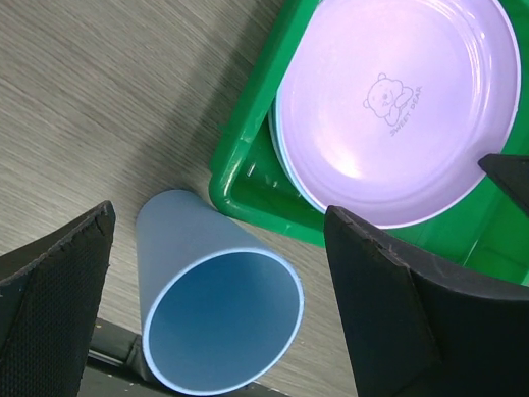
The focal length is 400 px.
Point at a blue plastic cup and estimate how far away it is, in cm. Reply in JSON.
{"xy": [223, 299], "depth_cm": 26.3}
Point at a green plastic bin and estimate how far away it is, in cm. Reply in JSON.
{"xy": [483, 234], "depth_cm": 45.1}
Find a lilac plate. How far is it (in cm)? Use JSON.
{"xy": [398, 93], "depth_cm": 32.1}
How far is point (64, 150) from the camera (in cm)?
27.4
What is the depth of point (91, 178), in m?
0.286
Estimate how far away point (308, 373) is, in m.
0.416
